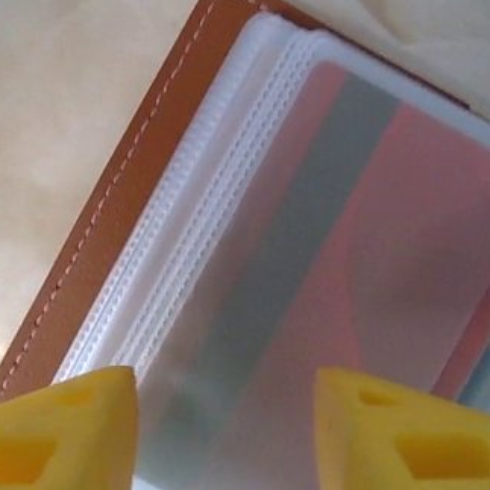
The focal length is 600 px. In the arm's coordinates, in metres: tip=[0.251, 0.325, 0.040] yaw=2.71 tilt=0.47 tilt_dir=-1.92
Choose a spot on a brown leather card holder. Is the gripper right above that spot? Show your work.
Brown leather card holder: pixel (120, 199)
Spot straight below the gripper: (229, 367)
Error right in the picture ≈ -0.023 m
Error up in the picture ≈ 0.030 m
Picture right, in the arm's axes = (cos(yaw), sin(yaw)) = (cos(2.71), sin(2.71)) = (-0.908, 0.418)
Picture up, in the arm's axes = (-sin(yaw), cos(yaw)) = (-0.418, -0.908)
Move = error right * picture right + error up * picture up = -0.023 * (-0.908, 0.418) + 0.030 * (-0.418, -0.908) = (0.008, -0.037) m
Goal = tip + move = (0.251, 0.325) + (0.008, -0.037) = (0.259, 0.288) m
Distance to move = sqrt(0.008^2 + (-0.037)^2) = 0.038 m
Lined up (within 0.02 m)? 0.038 >= 0.02, so no
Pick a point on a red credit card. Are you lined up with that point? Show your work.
Red credit card: pixel (424, 241)
Spot straight below the gripper: (229, 367)
Error right in the picture ≈ 0.036 m
Error up in the picture ≈ 0.023 m
Picture right, in the arm's axes = (cos(yaw), sin(yaw)) = (cos(2.71), sin(2.71)) = (-0.908, 0.418)
Picture up, in the arm's axes = (-sin(yaw), cos(yaw)) = (-0.418, -0.908)
Move = error right * picture right + error up * picture up = 0.036 * (-0.908, 0.418) + 0.023 * (-0.418, -0.908) = (-0.042, -0.006) m
Goal = tip + move = (0.251, 0.325) + (-0.042, -0.006) = (0.209, 0.319) m
Distance to move = sqrt((-0.042)^2 + (-0.006)^2) = 0.042 m
Lined up (within 0.02 m)? 0.042 >= 0.02, so no
